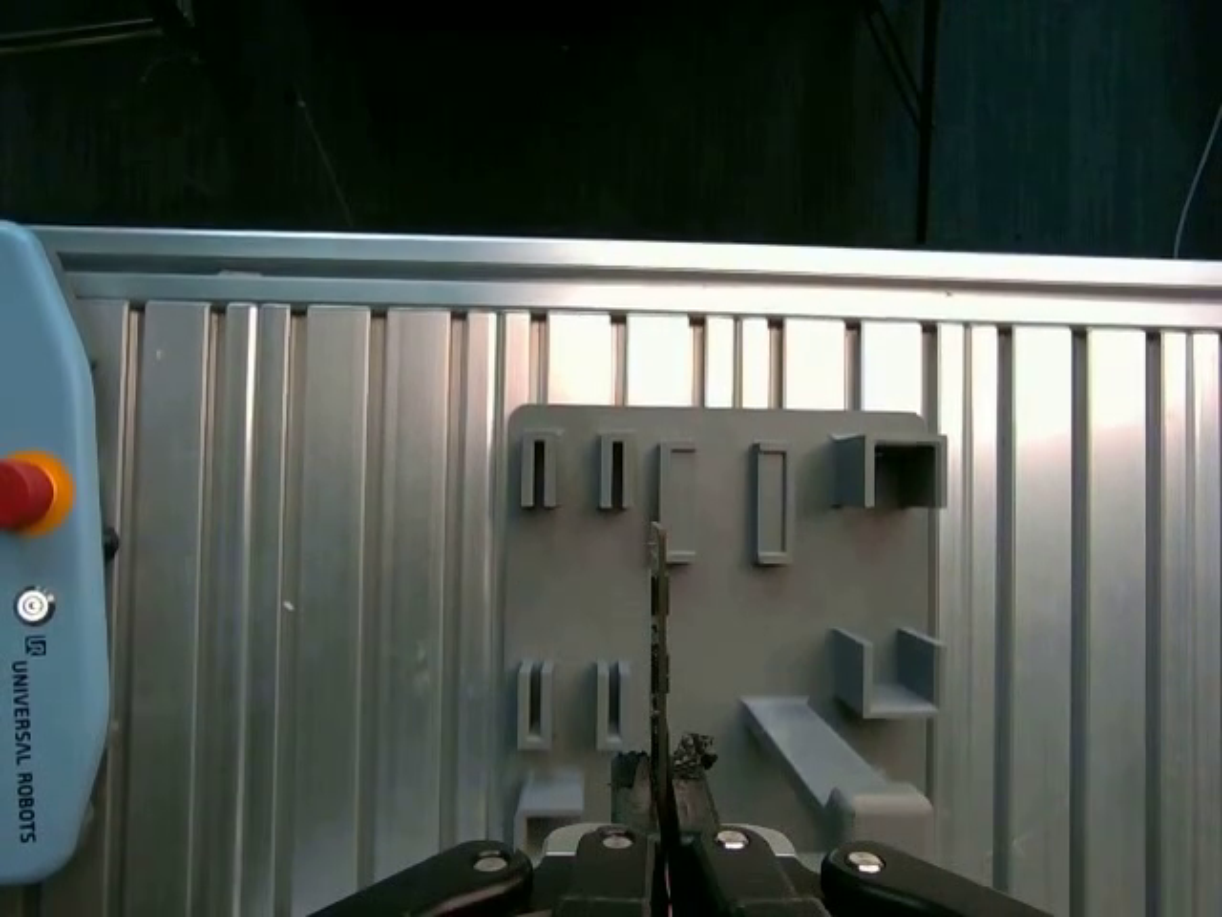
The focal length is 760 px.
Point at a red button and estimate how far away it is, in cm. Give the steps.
Location: (35, 497)
Opposite edges: (27, 463), (27, 526)
Size in pixels = 526 - 463 = 63 px
Actual size ≈ 2.7 cm
Depth = focal length · actual size / size in pixels = 760 · 2.7 / 63 = 32.6 cm
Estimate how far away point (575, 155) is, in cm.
116.9
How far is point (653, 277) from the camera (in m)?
0.38
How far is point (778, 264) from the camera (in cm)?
38.0
